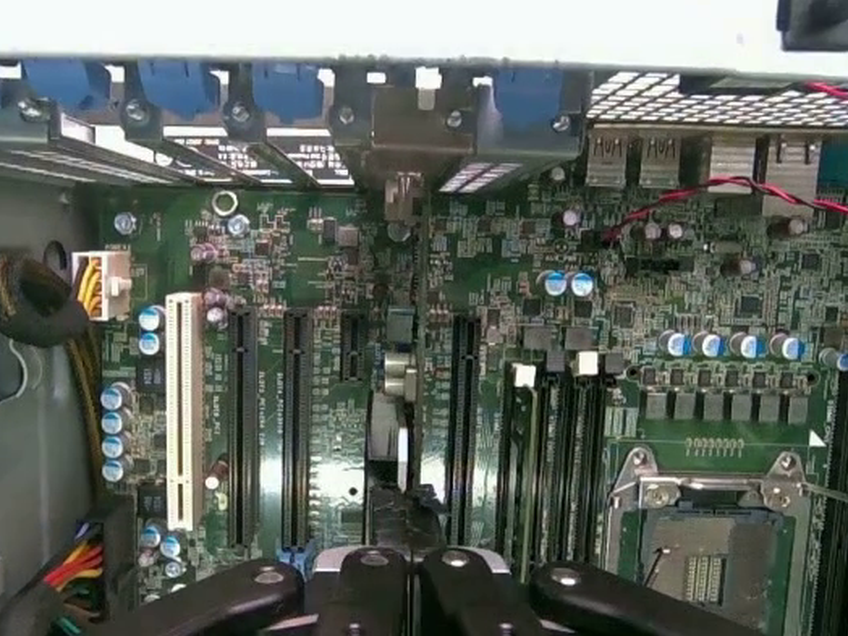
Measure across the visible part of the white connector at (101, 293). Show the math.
Actual size ~ 2.3 cm
Edges: (101, 251), (101, 321)
Size in the image = 321 - 251 = 70 px
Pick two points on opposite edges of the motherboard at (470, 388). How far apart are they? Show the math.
Actual size ~ 27.3 cm
Edges: (104, 363), (834, 413)
Size in the image = sqrt((834 - 104)**2 + (413 - 363)**2) = 732 px
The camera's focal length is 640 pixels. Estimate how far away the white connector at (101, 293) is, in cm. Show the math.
Depth = focal length * actual size / size in the image = 640 * 2.3 / 70 = 21.0 cm
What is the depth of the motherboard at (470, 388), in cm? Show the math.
Depth = focal length * actual size / size in the image = 640 * 27.3 / 732 = 23.9 cm
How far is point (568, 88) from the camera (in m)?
0.117
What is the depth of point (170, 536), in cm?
23.9
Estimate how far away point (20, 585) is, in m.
0.202
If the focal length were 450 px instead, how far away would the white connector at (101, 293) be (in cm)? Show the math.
Depth = focal length * actual size / size in the image = 450 * 2.3 / 70 = 14.8 cm
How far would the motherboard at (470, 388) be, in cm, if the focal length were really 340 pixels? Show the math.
Depth = focal length * actual size / size in the image = 340 * 27.3 / 732 = 12.7 cm
